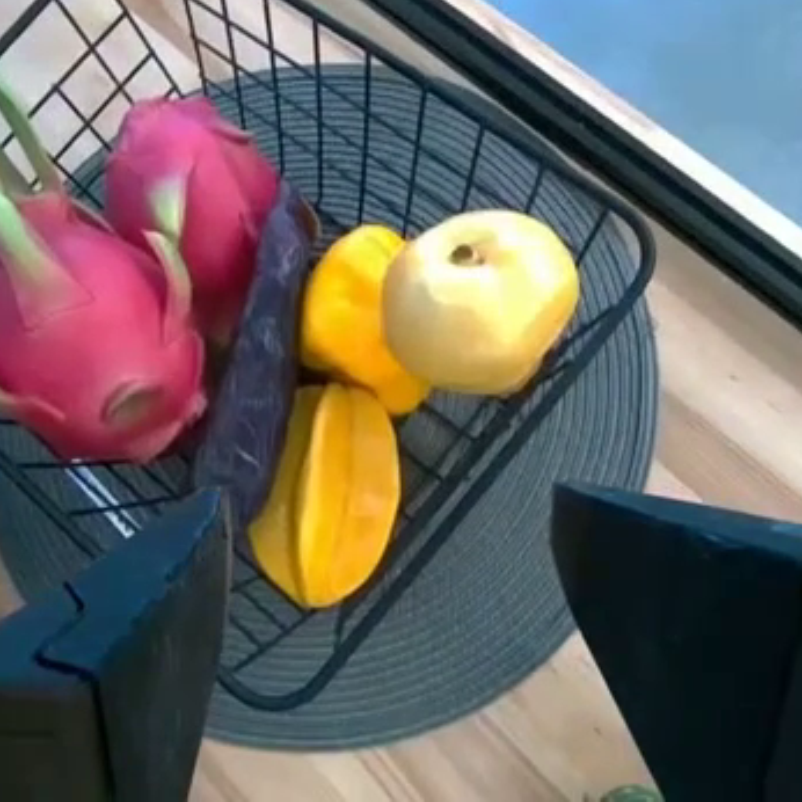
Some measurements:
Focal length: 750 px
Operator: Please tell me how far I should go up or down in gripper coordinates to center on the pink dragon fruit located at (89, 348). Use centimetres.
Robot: For the arm to point straight at the pink dragon fruit located at (89, 348), its up/down shift in the gripper's frame is 3.1 cm down.
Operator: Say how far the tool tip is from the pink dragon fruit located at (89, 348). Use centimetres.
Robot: The straight-line distance between the gripper tips and the pink dragon fruit located at (89, 348) is 20.7 cm.
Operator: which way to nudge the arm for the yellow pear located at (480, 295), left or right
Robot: Relative to the gripper, the yellow pear located at (480, 295) is on the right.
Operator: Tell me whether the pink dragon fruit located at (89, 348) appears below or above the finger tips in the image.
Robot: In the image, the pink dragon fruit located at (89, 348) is above the finger tips.
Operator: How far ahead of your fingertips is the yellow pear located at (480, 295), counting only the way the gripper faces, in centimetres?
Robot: Moving straight along its axis, the tool tip reaches the level of the yellow pear located at (480, 295) after 17.1 cm.
